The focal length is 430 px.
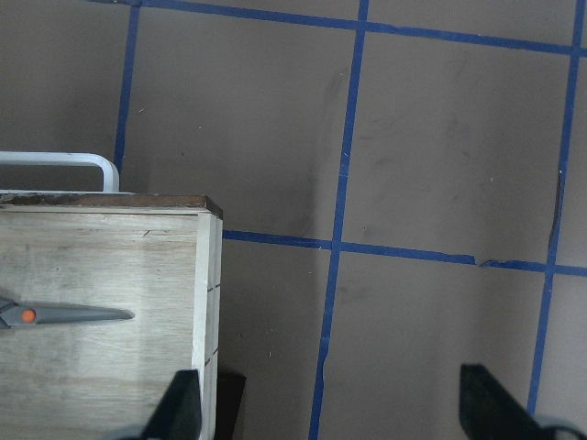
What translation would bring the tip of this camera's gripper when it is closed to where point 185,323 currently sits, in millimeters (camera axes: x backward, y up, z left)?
(-187, -25, 101)

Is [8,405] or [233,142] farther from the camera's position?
[233,142]

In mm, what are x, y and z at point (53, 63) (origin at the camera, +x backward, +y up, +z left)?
(-454, 170, 258)

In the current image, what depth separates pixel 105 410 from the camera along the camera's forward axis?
1.118ft

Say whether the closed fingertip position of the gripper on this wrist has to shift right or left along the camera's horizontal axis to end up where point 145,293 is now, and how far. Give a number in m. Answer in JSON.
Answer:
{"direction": "left", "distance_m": 0.134}

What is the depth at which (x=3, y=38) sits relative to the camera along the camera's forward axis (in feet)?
1.484

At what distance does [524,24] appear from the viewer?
46.0 cm

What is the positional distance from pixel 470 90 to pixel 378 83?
0.333 feet

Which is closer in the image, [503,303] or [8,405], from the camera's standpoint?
[8,405]

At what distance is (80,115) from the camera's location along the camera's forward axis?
0.457m

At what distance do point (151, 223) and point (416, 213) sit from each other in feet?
0.909

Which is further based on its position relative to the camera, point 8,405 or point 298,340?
point 298,340

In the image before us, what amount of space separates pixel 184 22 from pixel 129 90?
0.307ft

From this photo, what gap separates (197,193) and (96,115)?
0.449ft

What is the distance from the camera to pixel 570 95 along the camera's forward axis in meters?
0.464

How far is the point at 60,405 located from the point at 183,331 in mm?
114

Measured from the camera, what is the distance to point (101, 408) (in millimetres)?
341

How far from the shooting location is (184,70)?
45.7 centimetres

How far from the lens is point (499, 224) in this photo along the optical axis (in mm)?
468

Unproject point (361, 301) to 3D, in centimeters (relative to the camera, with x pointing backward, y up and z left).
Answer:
(-46.9, -8.8, -7.4)

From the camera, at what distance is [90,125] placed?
0.458 m

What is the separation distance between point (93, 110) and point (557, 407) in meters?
0.610

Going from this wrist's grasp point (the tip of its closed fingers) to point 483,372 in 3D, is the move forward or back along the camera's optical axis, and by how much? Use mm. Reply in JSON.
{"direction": "back", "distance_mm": 24}

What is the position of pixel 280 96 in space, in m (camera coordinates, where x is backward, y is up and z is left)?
(-0.459, 0.135, 0.016)

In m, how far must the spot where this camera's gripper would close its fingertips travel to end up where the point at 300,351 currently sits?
0.321
